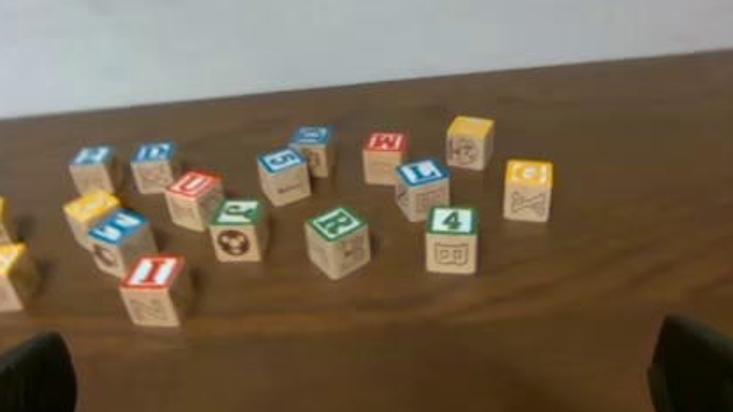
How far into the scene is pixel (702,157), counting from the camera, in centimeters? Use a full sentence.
In this image, the depth of pixel (702,157) is roughly 44.7cm.
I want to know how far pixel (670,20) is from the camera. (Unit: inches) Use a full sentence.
Relative to the camera, pixel (670,20) sits at a depth of 23.5in.
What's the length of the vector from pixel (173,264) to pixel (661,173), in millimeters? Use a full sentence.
The Euclidean distance from pixel (173,264) to pixel (661,173) measures 354mm.
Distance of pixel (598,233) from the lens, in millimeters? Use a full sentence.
From where the picture was taken, pixel (598,233) is about 383mm away.
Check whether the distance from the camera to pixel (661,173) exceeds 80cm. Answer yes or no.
No.
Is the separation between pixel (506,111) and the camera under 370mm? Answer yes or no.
No.
